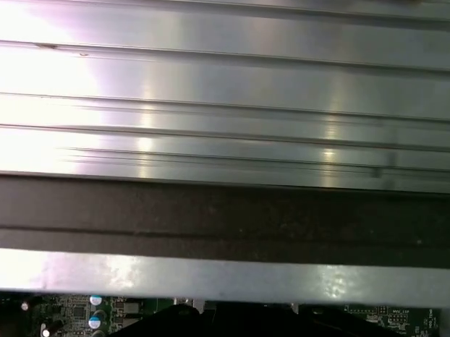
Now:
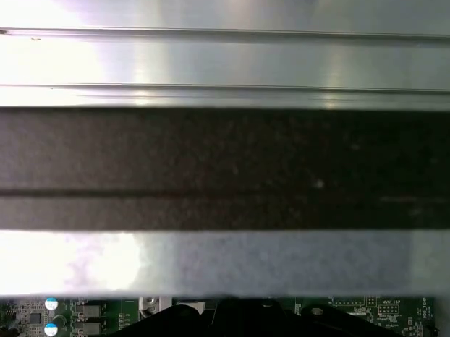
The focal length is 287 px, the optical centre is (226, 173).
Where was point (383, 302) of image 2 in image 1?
[394, 311]
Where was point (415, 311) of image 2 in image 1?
[422, 321]
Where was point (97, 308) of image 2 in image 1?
[136, 305]
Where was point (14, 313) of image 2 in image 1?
[59, 306]
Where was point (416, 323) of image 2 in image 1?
[422, 332]
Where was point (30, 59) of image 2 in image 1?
[79, 73]
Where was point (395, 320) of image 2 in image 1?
[403, 328]
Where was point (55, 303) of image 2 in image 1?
[99, 299]
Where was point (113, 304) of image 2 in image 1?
[150, 302]
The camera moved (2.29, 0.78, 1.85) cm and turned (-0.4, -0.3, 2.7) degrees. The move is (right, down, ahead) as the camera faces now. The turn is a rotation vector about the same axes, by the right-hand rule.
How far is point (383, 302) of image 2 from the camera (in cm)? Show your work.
Same point in image 1: (394, 311)
Lens distortion: small
Corrected for the turn = (394, 311) rotated by (0.4, 0.3, -2.7) degrees = (402, 301)
Shift in x = 402 - 383 = 19 px
Pixels from centre = 402 - 226 = 176 px
Depth = (focal length * move right - pixels from centre * move ahead) / shift = (287 * 2.29 - 176 * 1.85) / 19 = (657.23 - 325.6) / 19 = 331.63 / 19 = 17.5 cm
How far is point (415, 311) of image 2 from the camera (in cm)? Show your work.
Same point in image 1: (422, 321)
Lens distortion: small
Corrected for the turn = (422, 321) rotated by (0.4, 0.3, -2.7) degrees = (430, 310)
Shift in x = 430 - 415 = 15 px
Pixels from centre = 430 - 226 = 204 px
Depth = (focal length * move right - pixels from centre * move ahead) / shift = (287 * 2.29 - 204 * 1.85) / 15 = (657.23 - 377.4) / 15 = 279.83 / 15 = 18.7 cm
